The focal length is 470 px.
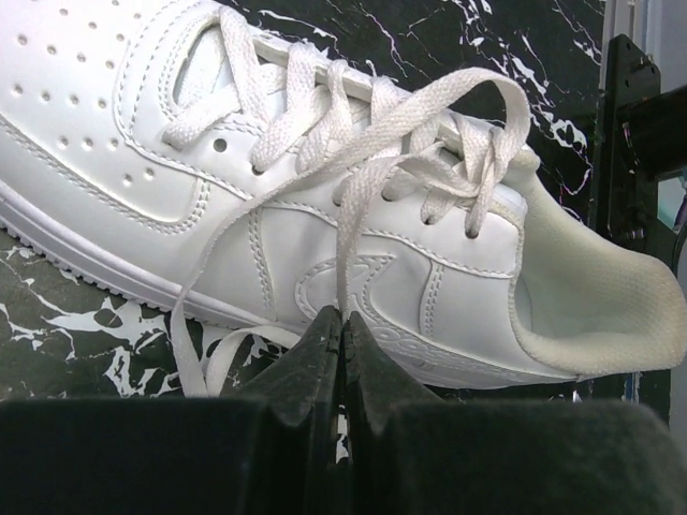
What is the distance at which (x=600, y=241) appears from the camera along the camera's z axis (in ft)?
0.611

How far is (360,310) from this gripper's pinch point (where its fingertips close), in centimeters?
1.0

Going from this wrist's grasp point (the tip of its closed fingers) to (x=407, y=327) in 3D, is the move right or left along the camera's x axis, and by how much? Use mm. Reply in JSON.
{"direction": "right", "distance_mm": 23}

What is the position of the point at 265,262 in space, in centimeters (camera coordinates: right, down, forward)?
(-2.5, 0.2, 15.0)

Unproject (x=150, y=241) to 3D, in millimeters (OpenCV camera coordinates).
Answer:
(-61, -5, 147)

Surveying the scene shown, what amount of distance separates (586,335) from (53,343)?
204mm

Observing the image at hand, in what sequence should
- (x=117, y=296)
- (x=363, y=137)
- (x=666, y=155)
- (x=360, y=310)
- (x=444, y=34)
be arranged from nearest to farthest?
(x=363, y=137), (x=360, y=310), (x=117, y=296), (x=444, y=34), (x=666, y=155)

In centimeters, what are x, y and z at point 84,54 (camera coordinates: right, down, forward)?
(-7.3, -5.7, 13.1)

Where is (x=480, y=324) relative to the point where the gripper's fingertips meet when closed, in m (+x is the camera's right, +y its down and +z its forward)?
(0.046, 0.003, 0.002)

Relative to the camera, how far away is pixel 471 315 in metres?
0.150

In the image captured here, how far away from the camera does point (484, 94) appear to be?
307mm

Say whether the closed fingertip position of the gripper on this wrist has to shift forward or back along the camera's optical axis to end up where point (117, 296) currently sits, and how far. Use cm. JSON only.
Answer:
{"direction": "forward", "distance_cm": 2.9}

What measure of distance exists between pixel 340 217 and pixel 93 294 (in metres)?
0.104

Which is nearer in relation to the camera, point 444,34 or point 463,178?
point 463,178

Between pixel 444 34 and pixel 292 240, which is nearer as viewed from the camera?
pixel 292 240

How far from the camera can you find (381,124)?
0.131 metres

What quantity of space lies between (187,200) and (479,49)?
0.253 m

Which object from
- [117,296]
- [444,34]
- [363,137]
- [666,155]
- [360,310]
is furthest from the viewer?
[666,155]

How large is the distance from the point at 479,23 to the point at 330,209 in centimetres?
24.9

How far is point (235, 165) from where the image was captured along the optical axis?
13.7cm

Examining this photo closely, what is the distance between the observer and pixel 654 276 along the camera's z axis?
17.6 cm

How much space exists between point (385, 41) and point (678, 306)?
202 millimetres

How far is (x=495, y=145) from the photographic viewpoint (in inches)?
5.37

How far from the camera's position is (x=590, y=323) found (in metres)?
0.191

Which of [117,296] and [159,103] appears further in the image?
[117,296]

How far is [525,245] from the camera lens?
0.193 m

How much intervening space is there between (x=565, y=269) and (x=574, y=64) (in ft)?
0.845
